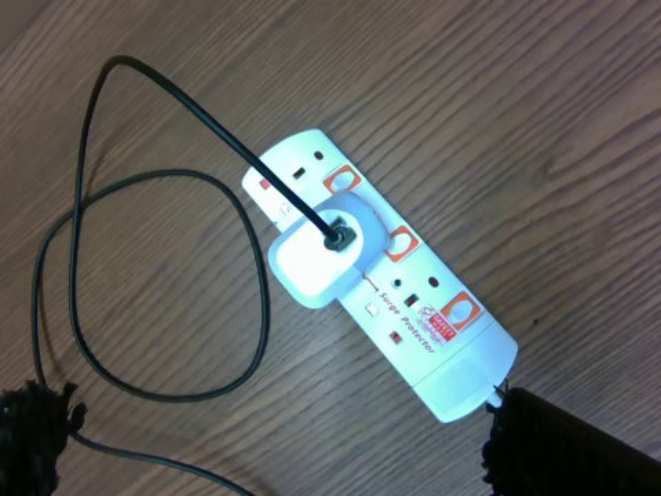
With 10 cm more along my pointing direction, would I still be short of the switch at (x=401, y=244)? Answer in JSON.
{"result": true}
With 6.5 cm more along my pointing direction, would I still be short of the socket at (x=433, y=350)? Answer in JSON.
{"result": true}
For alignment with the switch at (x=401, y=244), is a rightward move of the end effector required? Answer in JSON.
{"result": true}
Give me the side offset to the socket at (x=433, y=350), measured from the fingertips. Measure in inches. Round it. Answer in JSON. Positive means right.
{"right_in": 4}
